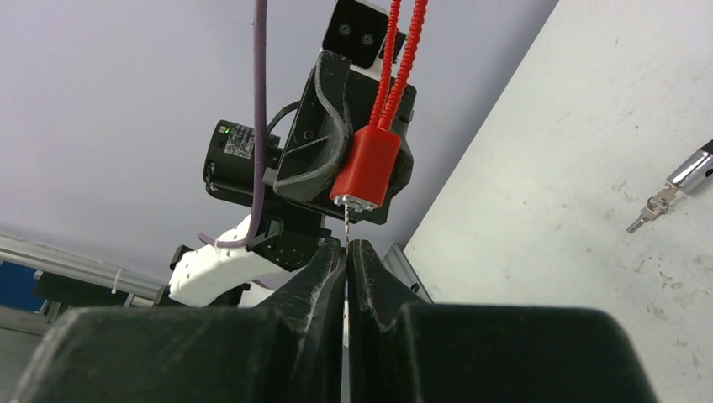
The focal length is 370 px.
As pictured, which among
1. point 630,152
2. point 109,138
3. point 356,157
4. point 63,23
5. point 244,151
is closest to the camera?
point 356,157

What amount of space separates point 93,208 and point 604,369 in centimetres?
86.4

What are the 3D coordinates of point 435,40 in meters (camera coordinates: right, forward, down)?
(0.158, 0.707, -0.312)

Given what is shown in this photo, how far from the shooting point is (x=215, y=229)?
775mm

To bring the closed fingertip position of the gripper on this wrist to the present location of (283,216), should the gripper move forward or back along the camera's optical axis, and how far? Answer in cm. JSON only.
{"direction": "forward", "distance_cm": 19.0}

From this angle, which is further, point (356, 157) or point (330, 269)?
point (356, 157)

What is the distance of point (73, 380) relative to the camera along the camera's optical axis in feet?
0.099

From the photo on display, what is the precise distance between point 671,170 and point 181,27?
28.77 inches

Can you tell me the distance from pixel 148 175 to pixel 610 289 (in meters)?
0.767

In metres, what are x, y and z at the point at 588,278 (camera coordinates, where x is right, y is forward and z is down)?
(0.287, 0.441, 0.095)

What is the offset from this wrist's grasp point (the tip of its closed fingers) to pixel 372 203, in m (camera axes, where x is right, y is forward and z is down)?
(0.011, 0.005, -0.017)

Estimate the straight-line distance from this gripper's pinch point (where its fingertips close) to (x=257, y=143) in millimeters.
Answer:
165

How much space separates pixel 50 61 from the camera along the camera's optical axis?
599mm

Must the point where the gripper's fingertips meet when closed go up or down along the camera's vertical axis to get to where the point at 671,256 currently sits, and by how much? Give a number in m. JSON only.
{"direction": "down", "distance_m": 0.040}

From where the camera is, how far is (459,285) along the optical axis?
0.638 meters

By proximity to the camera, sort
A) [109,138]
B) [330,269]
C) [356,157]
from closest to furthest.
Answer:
[330,269] → [356,157] → [109,138]

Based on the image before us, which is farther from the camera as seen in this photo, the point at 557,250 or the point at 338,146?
the point at 557,250

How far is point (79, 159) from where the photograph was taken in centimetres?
66.8

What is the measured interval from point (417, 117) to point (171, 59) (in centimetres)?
47.6

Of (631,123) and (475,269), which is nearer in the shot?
(631,123)

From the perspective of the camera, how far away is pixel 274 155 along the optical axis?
0.296 meters

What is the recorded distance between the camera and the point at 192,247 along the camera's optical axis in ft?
2.559

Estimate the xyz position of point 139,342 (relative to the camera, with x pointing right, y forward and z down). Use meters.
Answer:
(-0.019, 0.032, 0.013)

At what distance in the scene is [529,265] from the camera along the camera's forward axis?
1.725 feet

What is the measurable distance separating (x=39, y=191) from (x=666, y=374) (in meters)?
0.969

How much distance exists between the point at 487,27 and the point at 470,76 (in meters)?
0.097

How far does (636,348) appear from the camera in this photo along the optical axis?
0.370m
